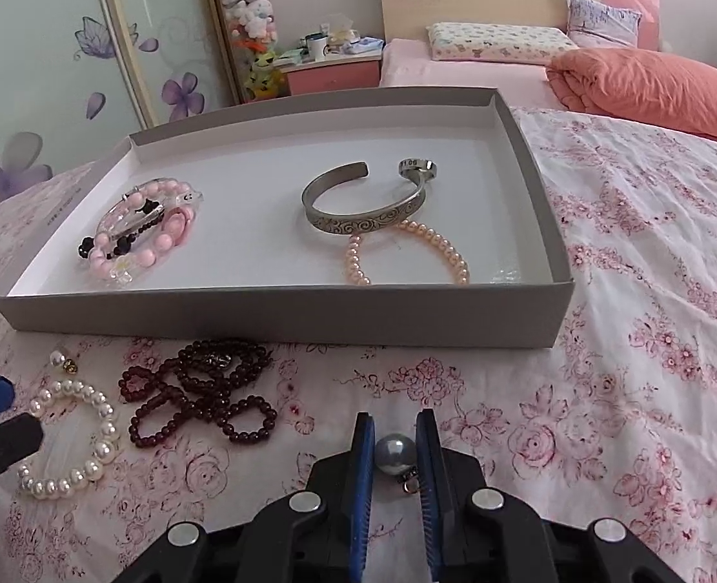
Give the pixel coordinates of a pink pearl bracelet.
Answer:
[406,254]

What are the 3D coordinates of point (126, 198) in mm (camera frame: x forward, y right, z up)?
(240, -163, 67)

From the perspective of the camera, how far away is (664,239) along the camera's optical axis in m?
0.17

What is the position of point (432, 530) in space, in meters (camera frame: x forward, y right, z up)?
(0.070, 0.014, -0.049)

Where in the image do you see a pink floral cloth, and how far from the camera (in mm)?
(687, 357), 123 mm

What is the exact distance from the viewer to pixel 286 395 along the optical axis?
14.3 cm

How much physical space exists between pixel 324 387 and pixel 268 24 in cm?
214.3

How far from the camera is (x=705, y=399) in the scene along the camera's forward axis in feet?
0.36

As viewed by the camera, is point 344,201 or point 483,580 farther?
point 344,201

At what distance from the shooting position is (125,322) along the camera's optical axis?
0.535ft

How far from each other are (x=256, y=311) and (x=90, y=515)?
11.2 centimetres

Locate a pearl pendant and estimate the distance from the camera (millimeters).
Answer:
(393,454), 113 millimeters

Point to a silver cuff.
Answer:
[371, 206]

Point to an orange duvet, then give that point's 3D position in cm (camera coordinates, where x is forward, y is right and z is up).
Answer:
(655, 86), at (71.8, 74.6, 56.0)

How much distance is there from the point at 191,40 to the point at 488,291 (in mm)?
2112

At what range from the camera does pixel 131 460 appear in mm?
131

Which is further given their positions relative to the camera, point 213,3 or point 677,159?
point 213,3

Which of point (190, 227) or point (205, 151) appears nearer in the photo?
point (190, 227)

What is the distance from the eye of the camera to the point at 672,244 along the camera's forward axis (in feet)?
0.56

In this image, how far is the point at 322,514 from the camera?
74 mm

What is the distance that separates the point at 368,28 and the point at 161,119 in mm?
1136

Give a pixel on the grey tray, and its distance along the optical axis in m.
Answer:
(293,312), 0.140 m

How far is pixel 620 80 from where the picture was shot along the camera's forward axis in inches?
29.49
